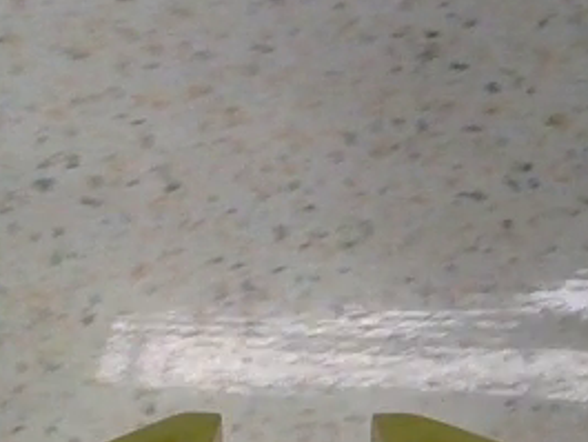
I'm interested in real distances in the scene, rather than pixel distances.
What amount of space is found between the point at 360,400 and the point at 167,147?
7.2 centimetres

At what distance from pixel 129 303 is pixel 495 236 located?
0.086 meters

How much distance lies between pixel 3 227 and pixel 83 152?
3.1cm

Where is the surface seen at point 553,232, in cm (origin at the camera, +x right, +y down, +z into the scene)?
(5.2, 0.2, 17.6)

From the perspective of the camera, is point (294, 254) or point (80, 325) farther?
point (80, 325)

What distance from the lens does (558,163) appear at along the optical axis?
17.0cm

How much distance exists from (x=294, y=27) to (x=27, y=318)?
0.101 meters

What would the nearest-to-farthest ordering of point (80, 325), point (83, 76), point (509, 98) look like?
point (509, 98) → point (83, 76) → point (80, 325)

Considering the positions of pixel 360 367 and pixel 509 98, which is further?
pixel 360 367

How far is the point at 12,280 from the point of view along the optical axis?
8.42 inches

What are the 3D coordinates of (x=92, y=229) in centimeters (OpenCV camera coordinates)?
(-4.7, 0.2, 20.3)

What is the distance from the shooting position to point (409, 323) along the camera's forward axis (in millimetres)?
191

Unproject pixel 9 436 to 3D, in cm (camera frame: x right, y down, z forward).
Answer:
(-7.4, 5.6, 23.2)

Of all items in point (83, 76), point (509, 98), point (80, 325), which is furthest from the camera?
point (80, 325)

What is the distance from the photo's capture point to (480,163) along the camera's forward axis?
0.572 feet

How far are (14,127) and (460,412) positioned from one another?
0.390 feet

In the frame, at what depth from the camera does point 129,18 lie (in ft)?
0.594

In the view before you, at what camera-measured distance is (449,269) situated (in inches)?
7.25

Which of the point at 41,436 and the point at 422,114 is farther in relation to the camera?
the point at 41,436

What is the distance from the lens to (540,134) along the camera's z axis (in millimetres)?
169

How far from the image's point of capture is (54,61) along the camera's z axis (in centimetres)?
18.9

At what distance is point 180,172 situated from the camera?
191 mm
